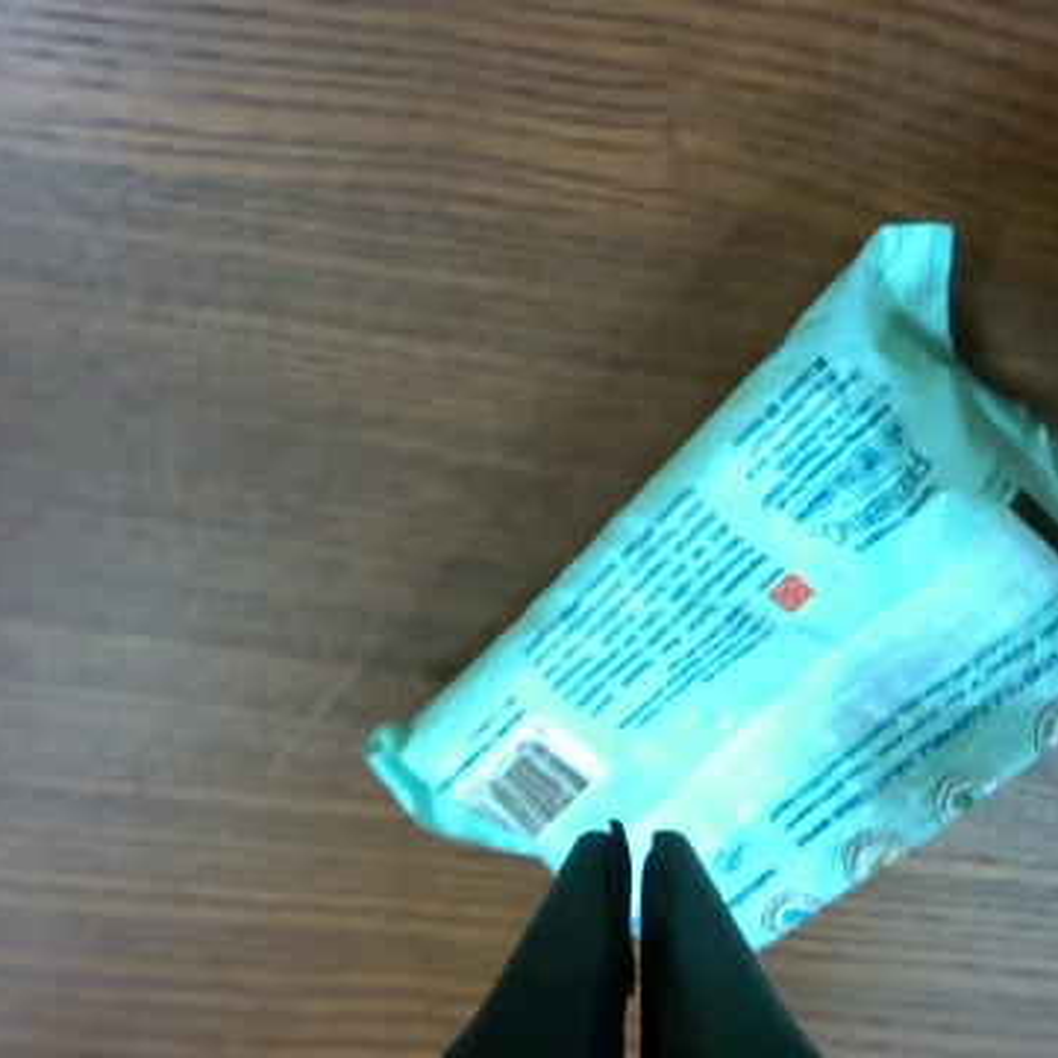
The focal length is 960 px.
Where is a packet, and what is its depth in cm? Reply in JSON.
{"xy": [856, 612], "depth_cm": 14.4}
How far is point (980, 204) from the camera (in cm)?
14.5
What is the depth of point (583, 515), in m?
0.166
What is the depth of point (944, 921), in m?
0.206
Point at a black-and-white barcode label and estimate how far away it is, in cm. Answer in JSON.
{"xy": [542, 768], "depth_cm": 16.0}
